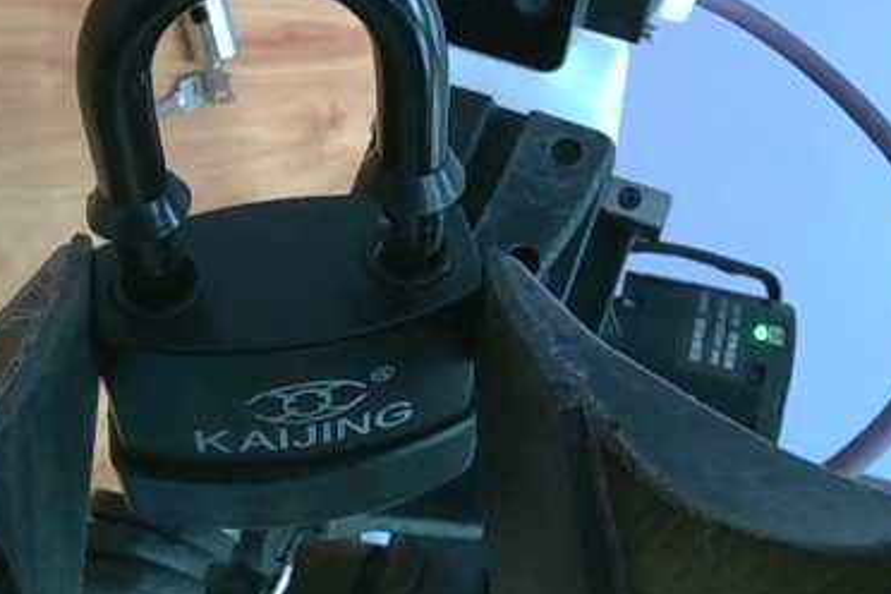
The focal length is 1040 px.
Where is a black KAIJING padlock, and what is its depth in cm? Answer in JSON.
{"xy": [291, 350], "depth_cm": 12.5}
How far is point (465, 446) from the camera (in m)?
0.141
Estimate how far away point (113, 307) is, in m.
0.130
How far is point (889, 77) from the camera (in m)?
0.665
